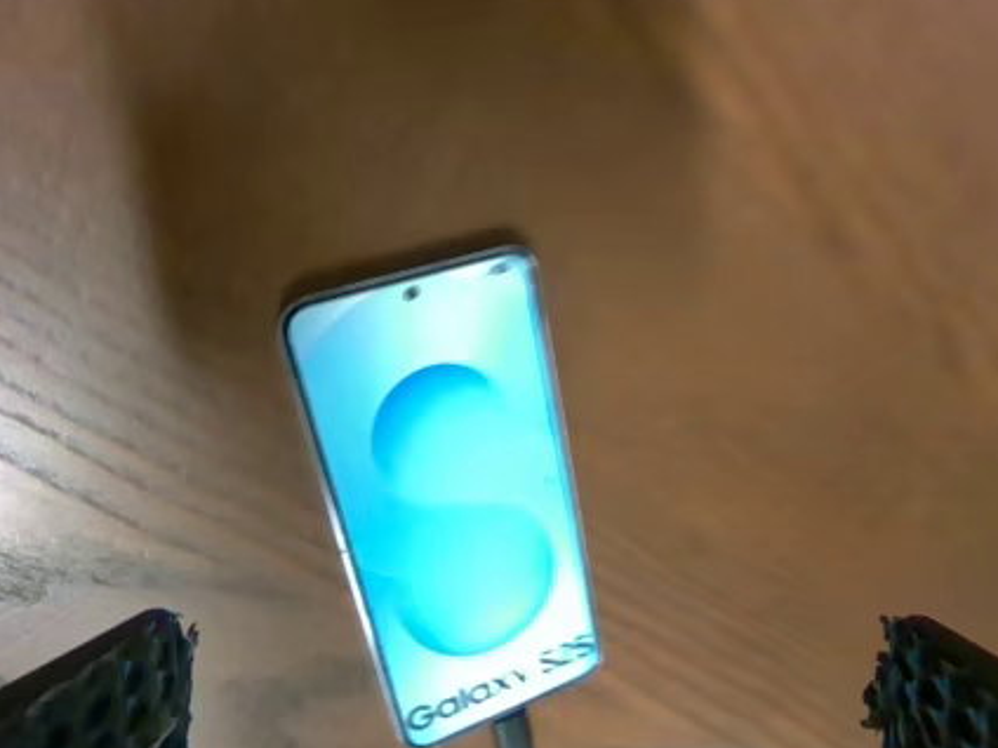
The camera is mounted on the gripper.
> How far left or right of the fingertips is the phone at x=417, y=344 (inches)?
left by 1.2
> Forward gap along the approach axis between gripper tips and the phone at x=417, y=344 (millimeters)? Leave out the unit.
121
